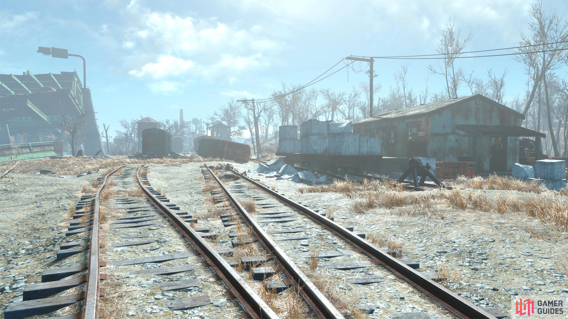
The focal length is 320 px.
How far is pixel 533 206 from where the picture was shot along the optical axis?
20.1 ft

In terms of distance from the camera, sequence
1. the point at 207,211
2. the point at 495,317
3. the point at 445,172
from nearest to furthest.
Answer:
the point at 495,317 < the point at 207,211 < the point at 445,172

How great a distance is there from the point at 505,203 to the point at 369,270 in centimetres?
460

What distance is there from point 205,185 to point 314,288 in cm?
932

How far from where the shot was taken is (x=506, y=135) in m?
19.6

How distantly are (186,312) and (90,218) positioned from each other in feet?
15.1

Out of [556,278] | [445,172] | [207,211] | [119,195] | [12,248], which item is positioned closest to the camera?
[556,278]

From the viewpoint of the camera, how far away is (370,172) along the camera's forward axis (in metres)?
17.4

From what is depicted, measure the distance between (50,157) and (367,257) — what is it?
37.8 meters

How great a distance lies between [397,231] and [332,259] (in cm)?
196

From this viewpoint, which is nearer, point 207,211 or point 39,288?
point 39,288

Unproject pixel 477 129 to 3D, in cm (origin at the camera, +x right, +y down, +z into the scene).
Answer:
(1220, -188, 1995)

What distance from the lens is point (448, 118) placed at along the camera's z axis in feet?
67.1

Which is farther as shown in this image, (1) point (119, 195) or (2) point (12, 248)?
(1) point (119, 195)

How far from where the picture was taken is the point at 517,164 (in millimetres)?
14422

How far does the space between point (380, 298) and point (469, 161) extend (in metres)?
18.4

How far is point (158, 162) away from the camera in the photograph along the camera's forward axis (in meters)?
25.7

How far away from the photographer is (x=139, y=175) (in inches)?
595

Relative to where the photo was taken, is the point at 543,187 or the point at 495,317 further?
the point at 543,187

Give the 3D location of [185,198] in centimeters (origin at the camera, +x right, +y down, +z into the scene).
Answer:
(-289, 115, 923)

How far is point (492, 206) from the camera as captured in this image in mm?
6551

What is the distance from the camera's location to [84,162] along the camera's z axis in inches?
1062

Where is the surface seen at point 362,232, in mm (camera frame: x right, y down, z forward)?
(1272, 1190, 5141)
